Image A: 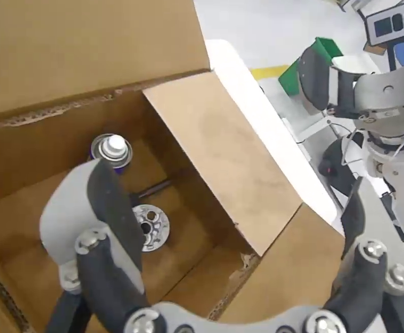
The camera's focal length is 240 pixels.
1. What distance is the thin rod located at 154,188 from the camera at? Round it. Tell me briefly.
Approximately 0.39 m.
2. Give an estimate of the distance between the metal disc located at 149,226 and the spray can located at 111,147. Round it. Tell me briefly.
Around 0.11 m.
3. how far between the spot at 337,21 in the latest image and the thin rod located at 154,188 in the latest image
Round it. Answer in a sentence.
I'd say 4.92 m.
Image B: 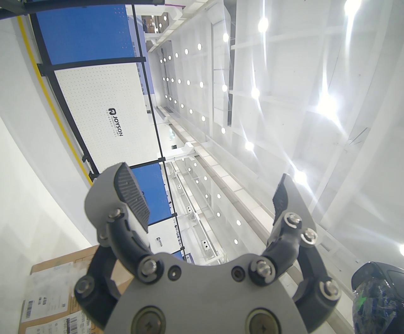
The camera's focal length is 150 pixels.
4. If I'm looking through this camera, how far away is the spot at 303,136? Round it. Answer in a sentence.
The camera is 3.83 m from the spot at 303,136.
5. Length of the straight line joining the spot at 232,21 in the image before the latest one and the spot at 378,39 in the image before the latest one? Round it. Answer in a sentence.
I get 2.25 m.
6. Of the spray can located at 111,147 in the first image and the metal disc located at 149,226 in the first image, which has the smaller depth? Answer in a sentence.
The closer one is the spray can.
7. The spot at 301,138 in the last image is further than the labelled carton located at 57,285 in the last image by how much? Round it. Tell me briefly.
Around 3.62 m, I think.
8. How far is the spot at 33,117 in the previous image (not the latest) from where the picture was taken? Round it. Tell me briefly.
Approximately 0.21 m.
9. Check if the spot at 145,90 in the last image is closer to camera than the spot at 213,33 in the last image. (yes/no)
Yes.
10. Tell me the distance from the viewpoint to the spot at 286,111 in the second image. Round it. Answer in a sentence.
The camera is 3.96 m from the spot at 286,111 in the second image.
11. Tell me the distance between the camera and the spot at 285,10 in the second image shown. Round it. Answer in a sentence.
I'd say 3.06 m.
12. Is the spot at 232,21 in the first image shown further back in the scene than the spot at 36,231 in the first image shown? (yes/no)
Yes.
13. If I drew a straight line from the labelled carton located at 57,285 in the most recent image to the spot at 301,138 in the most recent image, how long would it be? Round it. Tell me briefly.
About 4.67 m, straight-line.
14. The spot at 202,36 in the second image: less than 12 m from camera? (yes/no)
Yes.
